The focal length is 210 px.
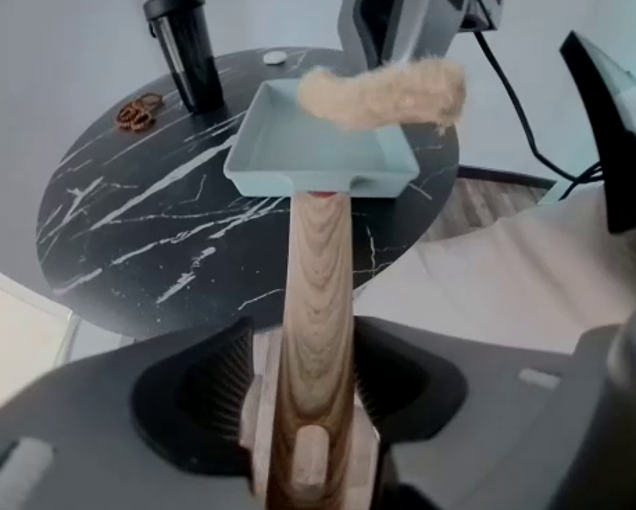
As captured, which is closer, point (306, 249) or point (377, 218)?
point (306, 249)

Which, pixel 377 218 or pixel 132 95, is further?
pixel 132 95

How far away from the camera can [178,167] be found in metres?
0.203

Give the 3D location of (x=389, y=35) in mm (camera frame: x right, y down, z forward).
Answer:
(41, -111, 71)

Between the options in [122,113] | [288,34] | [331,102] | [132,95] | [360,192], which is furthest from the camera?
[288,34]

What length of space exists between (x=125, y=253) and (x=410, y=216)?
26.8cm

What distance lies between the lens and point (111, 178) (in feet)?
0.651

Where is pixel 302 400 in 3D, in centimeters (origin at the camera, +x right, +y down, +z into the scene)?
(-0.5, 5.6, 7.4)

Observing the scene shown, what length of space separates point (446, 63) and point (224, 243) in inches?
7.16

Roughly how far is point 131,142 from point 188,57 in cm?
16.9

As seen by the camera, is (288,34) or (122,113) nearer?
(122,113)

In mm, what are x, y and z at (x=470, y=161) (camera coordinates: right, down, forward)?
(954, -528, 1069)

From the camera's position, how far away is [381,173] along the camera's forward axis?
0.453 ft

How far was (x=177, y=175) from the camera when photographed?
19.8 centimetres

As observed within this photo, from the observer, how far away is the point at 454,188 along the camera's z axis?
110.3 cm

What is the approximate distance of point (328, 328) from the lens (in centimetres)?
9.2

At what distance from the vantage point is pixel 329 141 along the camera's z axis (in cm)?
21.3

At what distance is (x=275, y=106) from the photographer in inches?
9.66

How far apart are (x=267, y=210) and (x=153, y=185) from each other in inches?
5.94

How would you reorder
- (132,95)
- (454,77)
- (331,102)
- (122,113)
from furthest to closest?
(132,95) → (122,113) → (331,102) → (454,77)

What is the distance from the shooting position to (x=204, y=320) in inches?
5.45

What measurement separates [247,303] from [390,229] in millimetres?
126

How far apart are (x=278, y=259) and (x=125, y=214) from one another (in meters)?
0.185
